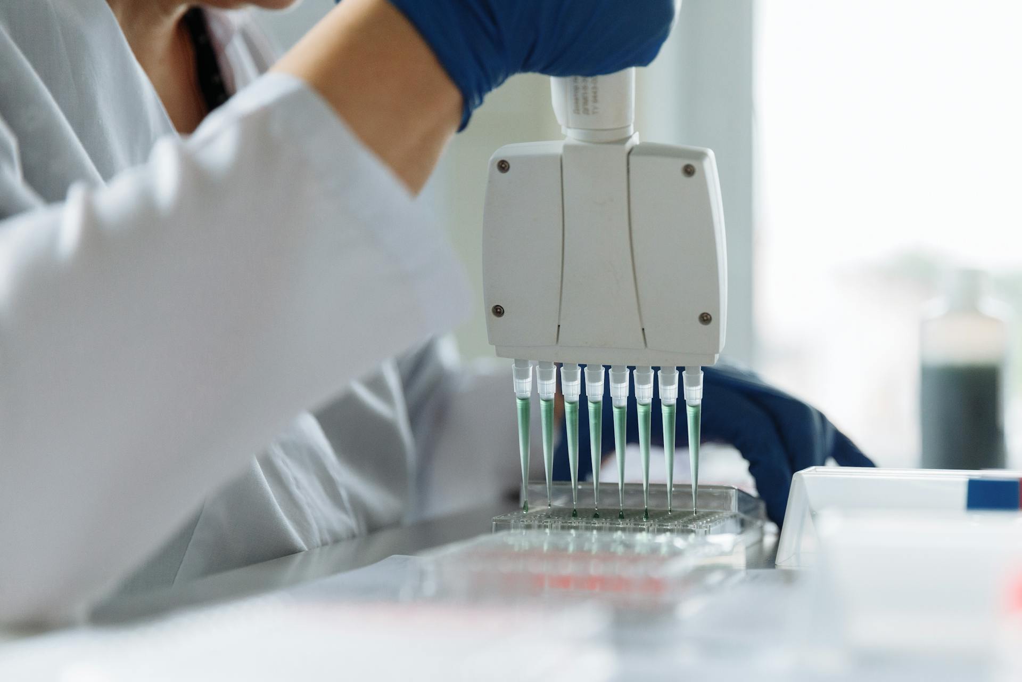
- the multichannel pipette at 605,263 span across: 81 millimeters
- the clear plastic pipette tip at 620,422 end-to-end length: 56 millimeters
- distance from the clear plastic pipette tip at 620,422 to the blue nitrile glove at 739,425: 72 millimeters
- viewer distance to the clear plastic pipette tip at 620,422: 540 millimeters
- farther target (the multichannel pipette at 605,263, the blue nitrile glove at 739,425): The blue nitrile glove
